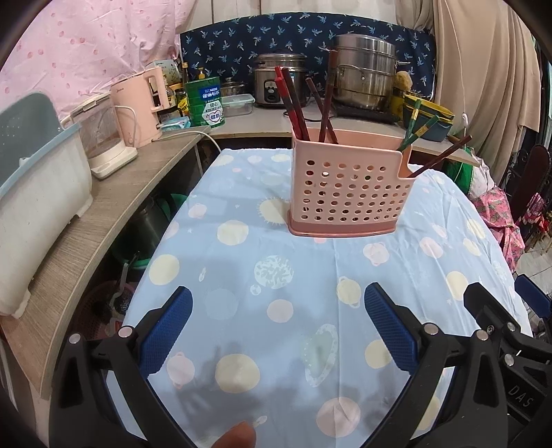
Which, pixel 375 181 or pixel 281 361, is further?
pixel 375 181

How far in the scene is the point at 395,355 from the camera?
0.066 m

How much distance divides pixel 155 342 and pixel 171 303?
0.023 m

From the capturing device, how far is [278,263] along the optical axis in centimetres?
28.2

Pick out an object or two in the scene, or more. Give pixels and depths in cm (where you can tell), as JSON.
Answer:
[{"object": "dish rack", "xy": [31, 193]}, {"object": "pink kettle", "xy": [138, 107], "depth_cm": 47.1}, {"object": "blue patterned tablecloth", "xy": [276, 283], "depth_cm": 26.1}, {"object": "blender jug", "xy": [103, 137], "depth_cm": 50.5}, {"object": "wooden counter", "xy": [103, 214], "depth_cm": 30.5}, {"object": "pink perforated utensil holder", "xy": [348, 193], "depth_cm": 26.6}]

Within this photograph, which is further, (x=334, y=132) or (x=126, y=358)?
(x=334, y=132)

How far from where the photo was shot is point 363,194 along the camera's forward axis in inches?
10.65

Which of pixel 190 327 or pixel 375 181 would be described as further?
pixel 375 181

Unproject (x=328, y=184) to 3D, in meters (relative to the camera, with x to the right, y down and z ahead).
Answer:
(0.065, -0.049, 0.260)

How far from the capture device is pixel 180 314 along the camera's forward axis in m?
0.094

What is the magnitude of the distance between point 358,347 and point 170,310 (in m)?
0.205

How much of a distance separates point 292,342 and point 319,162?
0.682 ft

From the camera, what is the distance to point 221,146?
671 millimetres

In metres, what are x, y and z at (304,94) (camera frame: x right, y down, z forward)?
(0.127, -0.592, 0.842)

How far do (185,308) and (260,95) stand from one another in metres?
0.925

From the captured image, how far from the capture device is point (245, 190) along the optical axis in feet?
1.311

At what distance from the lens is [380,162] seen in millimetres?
234

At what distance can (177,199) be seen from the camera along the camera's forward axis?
2.372 ft
